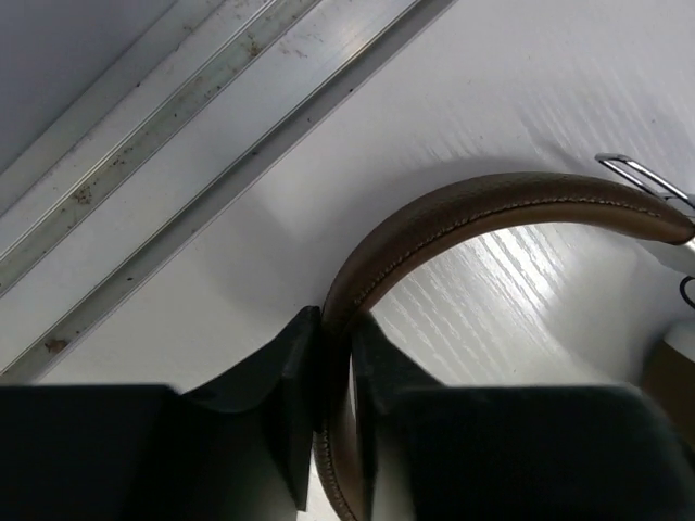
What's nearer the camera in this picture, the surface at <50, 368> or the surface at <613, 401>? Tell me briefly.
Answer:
the surface at <613, 401>
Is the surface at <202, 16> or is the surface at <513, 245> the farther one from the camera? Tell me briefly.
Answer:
It would be the surface at <513, 245>.
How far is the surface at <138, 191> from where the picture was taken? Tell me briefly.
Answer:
It's 14.0 centimeters away.
